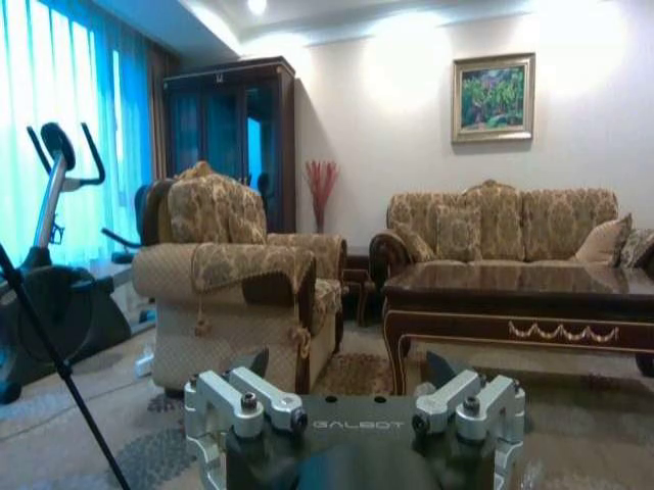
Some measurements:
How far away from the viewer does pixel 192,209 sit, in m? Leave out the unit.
1.85
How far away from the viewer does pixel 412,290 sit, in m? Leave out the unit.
1.71
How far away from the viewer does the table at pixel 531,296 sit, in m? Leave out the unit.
1.57
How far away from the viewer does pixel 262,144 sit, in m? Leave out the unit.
3.74
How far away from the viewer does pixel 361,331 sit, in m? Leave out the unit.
2.93
